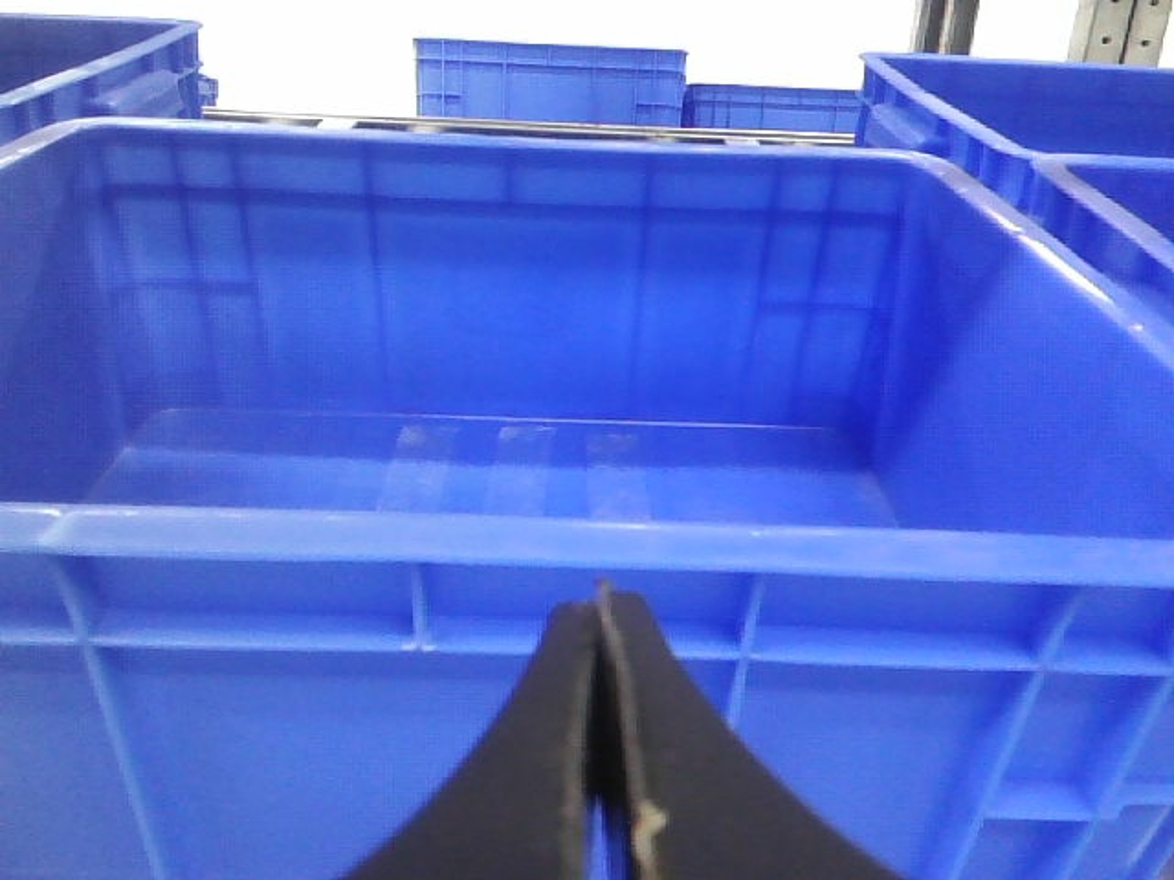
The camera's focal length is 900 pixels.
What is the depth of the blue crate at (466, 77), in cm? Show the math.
Physical size: about 31.8 cm
Edge pixels: (417, 76), (683, 88)
Size in pixels = sqrt((683 - 417)^2 + (88 - 76)^2) = 266 px
Depth = focal length * physical size / size in pixels = 900 * 31.8 / 266 = 107.6 cm
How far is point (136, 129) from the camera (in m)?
0.404
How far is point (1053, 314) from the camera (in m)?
0.303
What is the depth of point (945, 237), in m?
0.384
